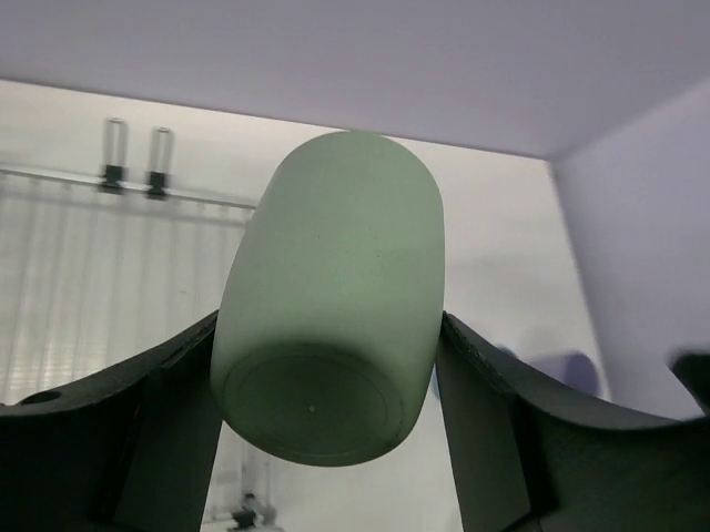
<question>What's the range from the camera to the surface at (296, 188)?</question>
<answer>130 millimetres</answer>
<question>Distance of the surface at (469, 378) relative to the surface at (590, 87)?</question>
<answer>683 millimetres</answer>
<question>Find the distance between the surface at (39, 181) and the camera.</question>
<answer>427 millimetres</answer>
